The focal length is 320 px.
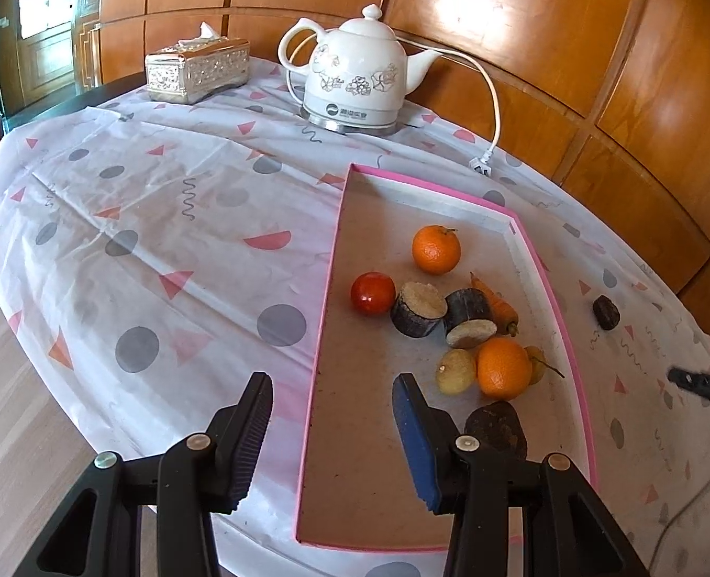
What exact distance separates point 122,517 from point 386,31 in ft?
1.702

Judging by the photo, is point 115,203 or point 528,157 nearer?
point 115,203

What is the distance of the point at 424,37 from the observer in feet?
1.352

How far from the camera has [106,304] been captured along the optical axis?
17.2cm

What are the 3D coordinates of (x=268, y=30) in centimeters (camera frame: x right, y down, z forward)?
(-16.9, -55.3, 50.3)

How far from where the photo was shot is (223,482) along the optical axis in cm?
6.1

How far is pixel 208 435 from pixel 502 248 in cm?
32.0

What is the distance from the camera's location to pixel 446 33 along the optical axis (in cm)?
39.0

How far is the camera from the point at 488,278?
0.274 metres

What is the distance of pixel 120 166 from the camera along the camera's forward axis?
10.97 inches

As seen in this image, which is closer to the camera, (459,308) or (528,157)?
(459,308)

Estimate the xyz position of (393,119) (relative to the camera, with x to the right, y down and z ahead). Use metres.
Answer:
(0.062, -0.256, 0.440)

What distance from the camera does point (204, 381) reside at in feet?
0.529

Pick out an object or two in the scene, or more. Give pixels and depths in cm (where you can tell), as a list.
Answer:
- white electric kettle [354, 82]: 36.3 cm
- silver tissue box [198, 68]: 38.7 cm
- small yellowish fruit [456, 364]: 17.9 cm
- pink-rimmed tray [328, 297]
- carrot [499, 303]: 22.9 cm
- red tomato [373, 292]: 20.1 cm

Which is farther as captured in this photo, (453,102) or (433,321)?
(453,102)

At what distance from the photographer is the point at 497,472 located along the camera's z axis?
0.064 meters

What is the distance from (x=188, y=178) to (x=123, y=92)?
463 mm

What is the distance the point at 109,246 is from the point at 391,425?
247mm
